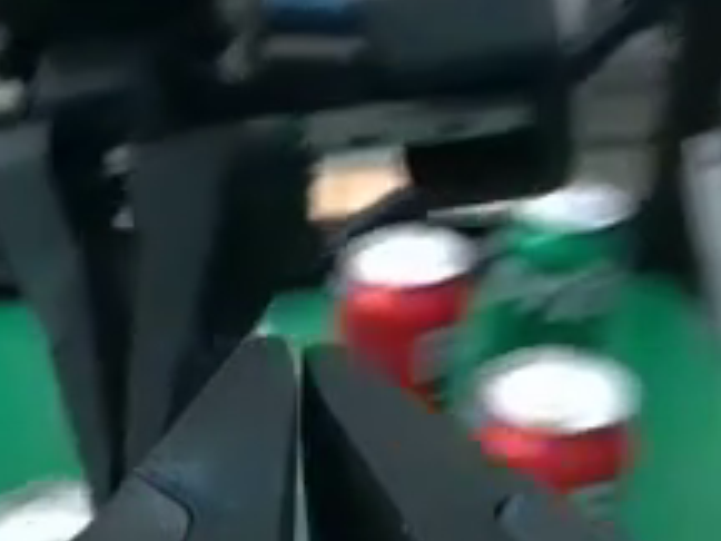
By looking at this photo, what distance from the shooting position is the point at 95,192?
0.231 meters

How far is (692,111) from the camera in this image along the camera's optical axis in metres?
0.732

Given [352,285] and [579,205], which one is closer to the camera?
[352,285]

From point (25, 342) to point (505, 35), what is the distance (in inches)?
19.81

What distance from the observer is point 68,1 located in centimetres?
20.9

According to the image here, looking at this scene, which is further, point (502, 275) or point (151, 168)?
point (502, 275)

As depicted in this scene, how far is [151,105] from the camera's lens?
22.1 cm

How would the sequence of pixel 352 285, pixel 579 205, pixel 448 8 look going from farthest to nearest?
pixel 579 205, pixel 352 285, pixel 448 8

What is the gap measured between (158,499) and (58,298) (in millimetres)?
152

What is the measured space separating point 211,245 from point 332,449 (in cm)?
12.7

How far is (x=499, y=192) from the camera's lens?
0.252 meters

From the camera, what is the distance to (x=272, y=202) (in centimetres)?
22.5

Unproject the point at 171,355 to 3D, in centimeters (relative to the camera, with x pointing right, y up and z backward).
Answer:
(-3.7, -1.7, -21.0)

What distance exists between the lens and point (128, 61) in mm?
221

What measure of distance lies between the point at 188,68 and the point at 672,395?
1.661ft

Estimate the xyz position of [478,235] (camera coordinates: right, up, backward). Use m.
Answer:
(0.073, 0.024, -0.722)

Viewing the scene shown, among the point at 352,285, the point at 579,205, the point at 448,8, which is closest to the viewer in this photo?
the point at 448,8

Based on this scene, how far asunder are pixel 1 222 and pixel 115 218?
0.029 metres

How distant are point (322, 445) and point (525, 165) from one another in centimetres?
16.5

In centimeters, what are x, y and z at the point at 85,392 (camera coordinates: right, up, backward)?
(-5.5, -2.4, -21.0)

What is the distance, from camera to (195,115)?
0.224 meters

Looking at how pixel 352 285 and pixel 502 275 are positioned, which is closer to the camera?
pixel 352 285

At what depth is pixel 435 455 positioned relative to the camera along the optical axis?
0.265 feet
